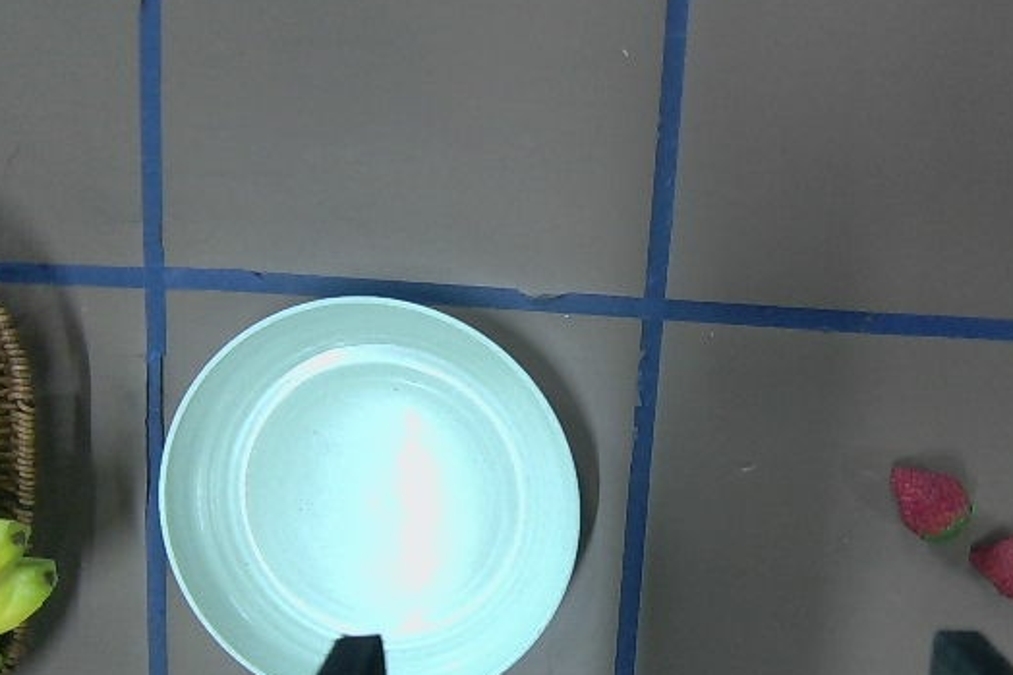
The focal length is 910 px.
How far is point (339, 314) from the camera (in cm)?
40.8
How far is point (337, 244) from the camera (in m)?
0.42
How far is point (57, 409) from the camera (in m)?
0.44
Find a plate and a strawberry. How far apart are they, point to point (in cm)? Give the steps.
Plate: pixel (368, 474), depth ~ 43.4 cm
Strawberry: pixel (934, 505), depth ~ 40.4 cm
Gap in the image plane ~ 26.1 cm
Depth gap = 43.4 - 40.4 = 3.0 cm
Distance = sqrt(gap in the image plane**2 + depth gap**2) = sqrt(26.1**2 + 3.0**2) = 26.3 cm
